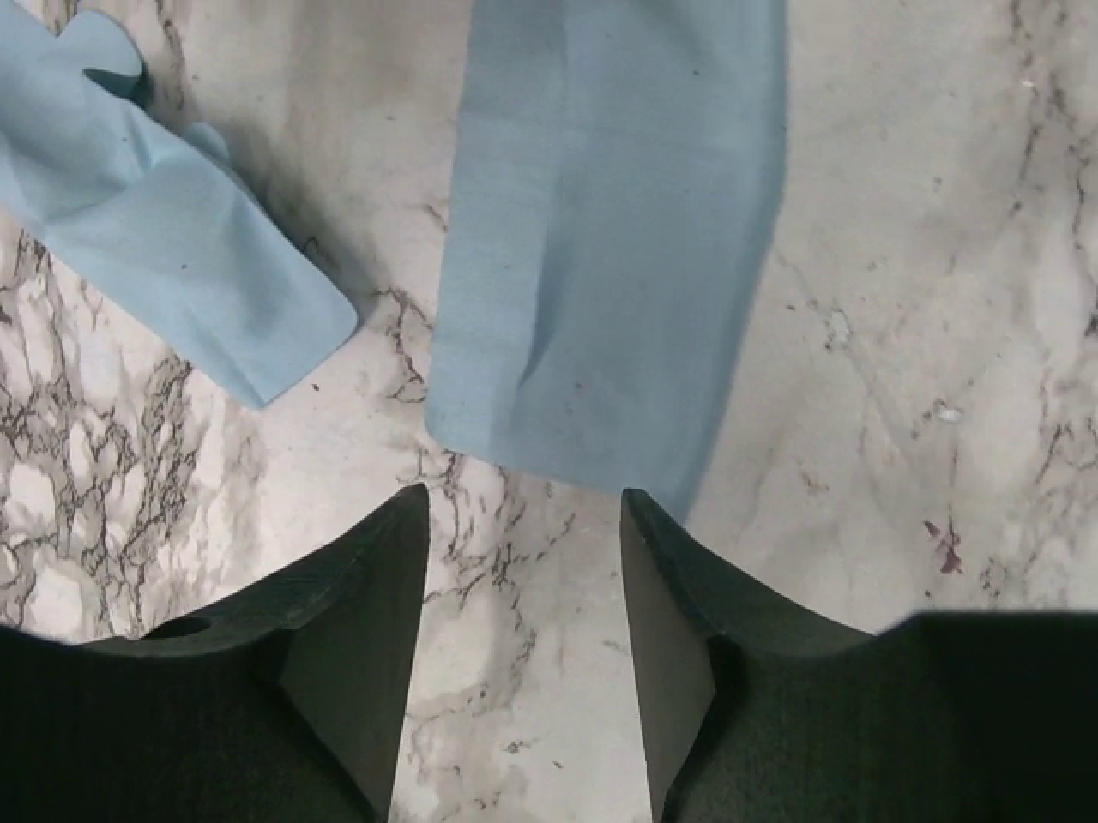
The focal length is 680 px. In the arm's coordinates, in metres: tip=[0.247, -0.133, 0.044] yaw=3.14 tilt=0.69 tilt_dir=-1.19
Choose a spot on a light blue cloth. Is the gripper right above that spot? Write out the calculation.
Light blue cloth: pixel (143, 206)
Where the gripper would land: (564, 463)
Offset right in the picture ≈ -0.106 m
Offset up in the picture ≈ 0.066 m
Picture right, in the arm's axes = (cos(yaw), sin(yaw)) = (cos(3.14), sin(3.14)) = (-1.000, 0.002)
Picture up, in the arm's axes = (-sin(yaw), cos(yaw)) = (-0.002, -1.000)
Move = offset right · picture right + offset up · picture up = -0.106 · (-1.000, 0.002) + 0.066 · (-0.002, -1.000) = (0.106, -0.066) m
Goal = tip + move = (0.247, -0.133) + (0.106, -0.066) = (0.353, -0.199) m
Distance to move = √(0.106² + (-0.066)²) = 0.125 m
Lined up (within 0.02 m)? 0.125 ≥ 0.02, so no
